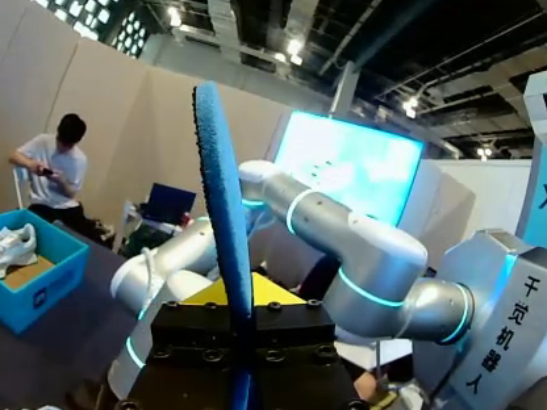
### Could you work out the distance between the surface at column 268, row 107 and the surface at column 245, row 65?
Measured in 3D, the distance from the surface at column 268, row 107 to the surface at column 245, row 65 is 5.3 m.

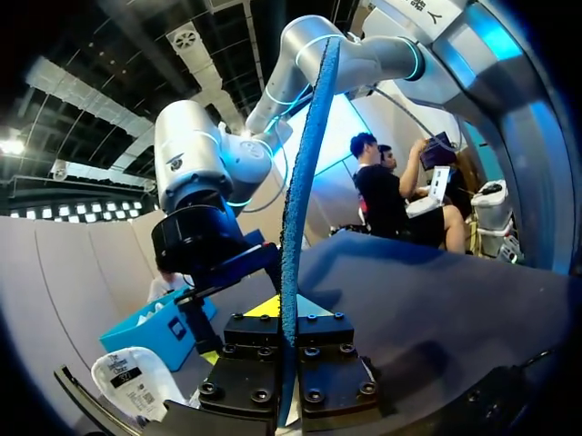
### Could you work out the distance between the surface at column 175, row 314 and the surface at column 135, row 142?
Measured in 3D, the distance from the surface at column 175, row 314 to the surface at column 135, row 142 is 5.1 m.

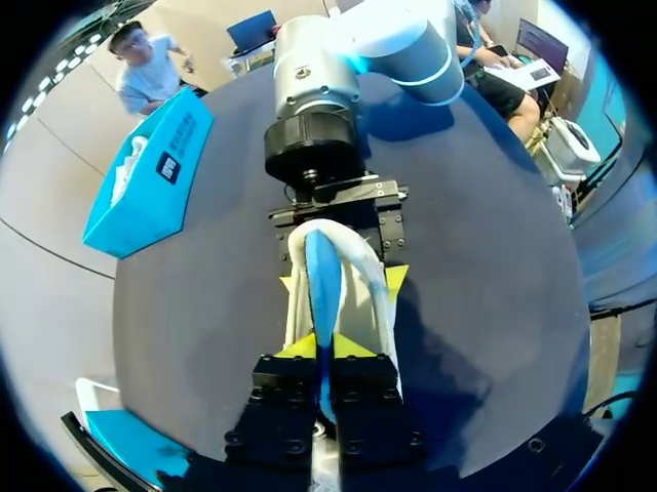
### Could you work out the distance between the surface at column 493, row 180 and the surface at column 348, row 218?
Measured in 3D, the distance from the surface at column 493, row 180 to the surface at column 348, row 218 is 0.2 m.

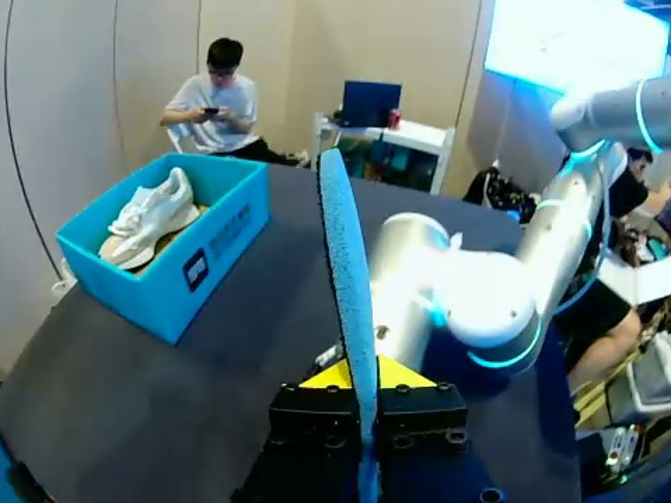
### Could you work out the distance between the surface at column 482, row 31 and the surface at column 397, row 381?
Measured in 3D, the distance from the surface at column 482, row 31 to the surface at column 397, row 381 is 2.1 m.

